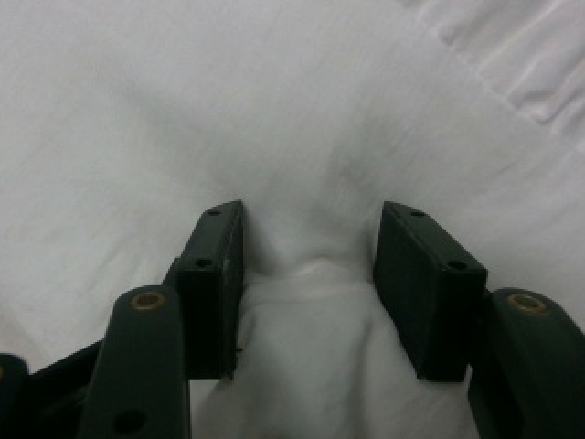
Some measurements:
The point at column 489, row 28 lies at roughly 0.173 metres from the camera.
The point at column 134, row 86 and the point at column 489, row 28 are 0.157 metres apart.
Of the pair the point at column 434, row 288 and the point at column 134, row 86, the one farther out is the point at column 134, row 86.
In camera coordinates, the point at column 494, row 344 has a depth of 0.069 metres.
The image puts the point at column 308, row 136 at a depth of 0.161 metres.
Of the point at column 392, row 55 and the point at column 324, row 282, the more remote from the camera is the point at column 392, row 55.
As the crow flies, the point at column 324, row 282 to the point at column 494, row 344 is 0.075 metres.
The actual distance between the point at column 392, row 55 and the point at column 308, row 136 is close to 0.052 metres.
